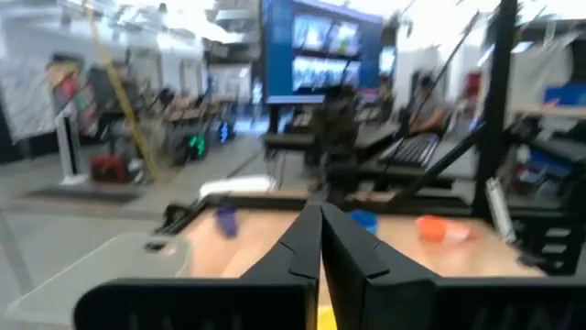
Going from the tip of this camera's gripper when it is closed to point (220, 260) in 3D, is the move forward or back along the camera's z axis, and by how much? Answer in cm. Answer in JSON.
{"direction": "forward", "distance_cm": 46.0}

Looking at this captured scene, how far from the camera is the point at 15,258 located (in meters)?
2.06

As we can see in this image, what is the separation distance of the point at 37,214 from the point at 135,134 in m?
1.45

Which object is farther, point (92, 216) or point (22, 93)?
point (22, 93)

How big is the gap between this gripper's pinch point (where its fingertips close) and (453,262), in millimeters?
551

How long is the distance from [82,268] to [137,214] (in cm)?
265.2

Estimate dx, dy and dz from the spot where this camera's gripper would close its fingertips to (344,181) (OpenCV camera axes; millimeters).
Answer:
(123, 18, 691)

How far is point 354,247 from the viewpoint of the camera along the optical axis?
0.07 metres

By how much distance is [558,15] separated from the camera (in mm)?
2708

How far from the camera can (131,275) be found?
502 mm

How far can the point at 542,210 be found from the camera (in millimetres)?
720

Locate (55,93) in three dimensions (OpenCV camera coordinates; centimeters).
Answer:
(-311.5, -96.2, 380.4)

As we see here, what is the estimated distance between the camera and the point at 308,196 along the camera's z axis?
2.847ft

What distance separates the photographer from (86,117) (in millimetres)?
4004

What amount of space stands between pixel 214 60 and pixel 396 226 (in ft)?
15.59

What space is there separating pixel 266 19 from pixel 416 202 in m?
0.75

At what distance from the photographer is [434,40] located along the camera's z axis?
3.89 m

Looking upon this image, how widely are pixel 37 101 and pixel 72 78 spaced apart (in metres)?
0.50

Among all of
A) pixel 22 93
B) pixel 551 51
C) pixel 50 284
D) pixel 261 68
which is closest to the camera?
pixel 50 284

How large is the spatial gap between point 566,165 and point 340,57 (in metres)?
0.84

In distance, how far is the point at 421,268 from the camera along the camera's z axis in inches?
2.40

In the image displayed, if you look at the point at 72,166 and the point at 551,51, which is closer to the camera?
the point at 551,51

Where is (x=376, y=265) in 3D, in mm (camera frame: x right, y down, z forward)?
(17, 20, 62)

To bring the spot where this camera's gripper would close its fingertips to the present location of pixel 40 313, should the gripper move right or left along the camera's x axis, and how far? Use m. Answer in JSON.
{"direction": "left", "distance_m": 0.322}

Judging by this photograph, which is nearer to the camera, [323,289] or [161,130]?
[323,289]

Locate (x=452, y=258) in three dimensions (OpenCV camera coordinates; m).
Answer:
(0.303, 0.175, 0.567)

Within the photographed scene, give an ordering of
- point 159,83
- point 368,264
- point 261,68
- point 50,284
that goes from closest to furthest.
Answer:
point 368,264
point 50,284
point 261,68
point 159,83
